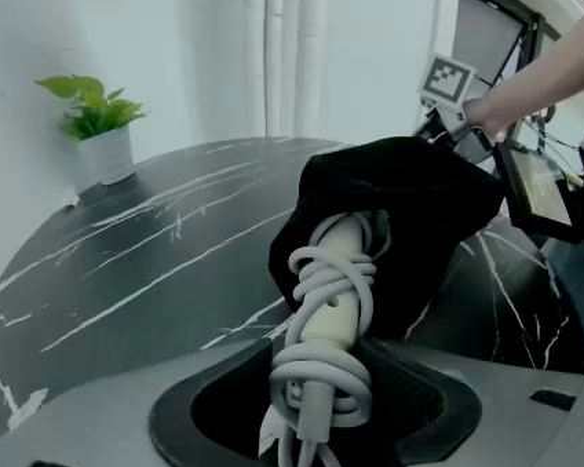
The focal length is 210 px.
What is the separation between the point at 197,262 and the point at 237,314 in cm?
7.1

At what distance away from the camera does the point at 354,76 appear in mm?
755

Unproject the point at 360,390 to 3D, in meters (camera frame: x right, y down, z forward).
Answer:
(0.025, 0.061, 0.066)

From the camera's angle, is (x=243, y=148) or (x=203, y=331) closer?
(x=203, y=331)

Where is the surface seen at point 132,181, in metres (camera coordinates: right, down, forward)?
(-0.307, -0.101, 0.349)

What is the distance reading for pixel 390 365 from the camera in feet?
0.205

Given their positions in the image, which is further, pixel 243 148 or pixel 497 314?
pixel 243 148

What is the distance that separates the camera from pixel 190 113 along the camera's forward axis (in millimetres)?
776

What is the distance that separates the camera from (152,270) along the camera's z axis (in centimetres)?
17.7

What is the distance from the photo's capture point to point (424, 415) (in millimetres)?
44

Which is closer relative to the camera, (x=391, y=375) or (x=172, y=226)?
(x=391, y=375)

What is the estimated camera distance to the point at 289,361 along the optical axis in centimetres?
7.6

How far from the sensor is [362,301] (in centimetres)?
9.4

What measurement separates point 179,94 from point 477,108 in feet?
2.958

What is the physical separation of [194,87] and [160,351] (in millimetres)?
971

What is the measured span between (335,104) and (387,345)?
0.995 meters

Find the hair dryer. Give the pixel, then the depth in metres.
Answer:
[331,287], 0.095 metres

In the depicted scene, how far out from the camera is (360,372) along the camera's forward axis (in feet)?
0.231
